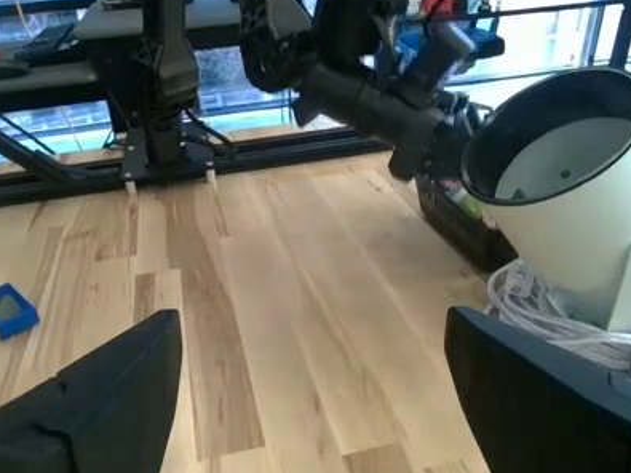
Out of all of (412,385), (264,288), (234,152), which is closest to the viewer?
(412,385)

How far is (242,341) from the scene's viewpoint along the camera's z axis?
16.14 inches

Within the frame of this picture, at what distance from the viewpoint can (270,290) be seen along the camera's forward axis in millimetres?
469

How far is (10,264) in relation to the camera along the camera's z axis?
0.517 m

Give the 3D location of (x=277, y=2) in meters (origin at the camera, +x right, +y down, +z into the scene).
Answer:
(-0.037, -0.219, 0.480)

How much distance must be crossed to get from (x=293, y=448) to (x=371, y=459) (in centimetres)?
4.9

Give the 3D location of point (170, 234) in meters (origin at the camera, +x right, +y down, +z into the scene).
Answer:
(-0.163, -0.003, 0.565)

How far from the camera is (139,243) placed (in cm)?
54.6

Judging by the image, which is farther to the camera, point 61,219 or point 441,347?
point 61,219

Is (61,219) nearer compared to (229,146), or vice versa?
(61,219)

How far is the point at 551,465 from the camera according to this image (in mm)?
76

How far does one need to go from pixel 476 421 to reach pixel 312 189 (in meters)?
0.565

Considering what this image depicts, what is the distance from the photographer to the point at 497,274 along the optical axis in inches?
17.80

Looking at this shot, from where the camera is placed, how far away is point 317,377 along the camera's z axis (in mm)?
375

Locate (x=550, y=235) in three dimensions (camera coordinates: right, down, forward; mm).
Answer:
(136, 0, 311)

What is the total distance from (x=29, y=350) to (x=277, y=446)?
22.8cm

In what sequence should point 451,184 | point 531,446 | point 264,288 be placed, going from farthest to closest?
1. point 451,184
2. point 264,288
3. point 531,446

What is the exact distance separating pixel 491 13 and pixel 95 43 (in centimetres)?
195.3

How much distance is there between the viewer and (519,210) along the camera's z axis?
0.993 ft

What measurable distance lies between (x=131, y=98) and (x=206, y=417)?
0.457 meters

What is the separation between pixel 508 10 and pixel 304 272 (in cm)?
238.6

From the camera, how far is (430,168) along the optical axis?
44.1cm

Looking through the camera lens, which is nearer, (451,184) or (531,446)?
(531,446)
